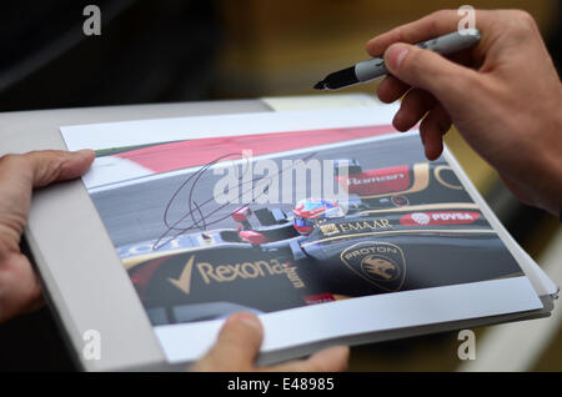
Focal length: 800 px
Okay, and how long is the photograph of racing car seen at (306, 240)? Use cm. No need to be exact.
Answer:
~27 centimeters
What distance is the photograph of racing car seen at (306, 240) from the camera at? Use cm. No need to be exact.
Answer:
~58 centimeters
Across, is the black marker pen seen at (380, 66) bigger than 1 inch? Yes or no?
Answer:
No
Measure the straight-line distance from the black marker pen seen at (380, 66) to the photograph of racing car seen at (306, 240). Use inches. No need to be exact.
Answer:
~6 inches
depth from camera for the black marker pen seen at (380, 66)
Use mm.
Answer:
~608 millimeters
